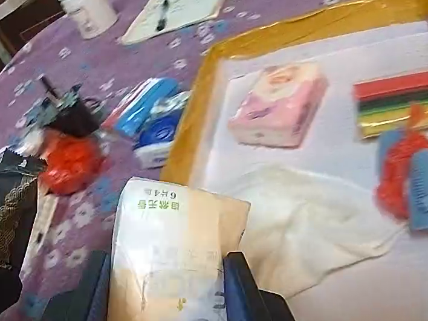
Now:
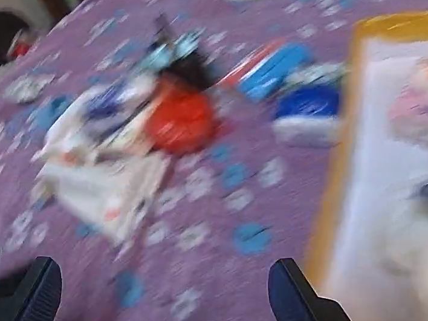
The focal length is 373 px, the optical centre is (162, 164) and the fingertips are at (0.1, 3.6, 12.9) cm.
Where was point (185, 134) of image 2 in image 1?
[69, 175]
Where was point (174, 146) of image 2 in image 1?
[62, 186]
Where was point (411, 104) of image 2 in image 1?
[247, 111]
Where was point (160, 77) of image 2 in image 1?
[47, 130]
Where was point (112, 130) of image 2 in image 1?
[16, 181]
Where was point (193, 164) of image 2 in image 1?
[80, 199]
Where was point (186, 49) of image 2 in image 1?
[70, 101]
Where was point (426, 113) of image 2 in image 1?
[258, 117]
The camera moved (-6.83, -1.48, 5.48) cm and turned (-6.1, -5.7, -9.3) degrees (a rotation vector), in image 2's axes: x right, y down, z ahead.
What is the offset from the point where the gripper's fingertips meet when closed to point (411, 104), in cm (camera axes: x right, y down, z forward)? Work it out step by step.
In image 1: (247, 111)
Lens distortion: too large to triangulate
Estimated depth ≈ 20.6 cm
Right of the camera ≈ 16.7 cm
Down from the camera ≈ -4.1 cm
Offset = (right, down, depth) - fingertips = (16.7, -4.1, 20.6) - (0.1, 3.6, 12.9) = (16.6, -7.7, 7.7) cm
If I closed now, would that point be between the fingertips? no
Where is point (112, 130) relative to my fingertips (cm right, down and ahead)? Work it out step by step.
In image 1: (16, 181)
Lens distortion: too large to triangulate
Estimated depth ≈ 32.1 cm
Right of the camera = (x - centre x) · depth / focal length = (112 - 162) · 32.1 / 373 = -4.3 cm
Down from the camera = (y - centre y) · depth / focal length = (130 - 164) · 32.1 / 373 = -2.9 cm
Offset = (right, down, depth) - fingertips = (-4.3, -2.9, 32.1) - (0.1, 3.6, 12.9) = (-4.4, -6.5, 19.2) cm
If I closed now, would that point be between the fingertips? no
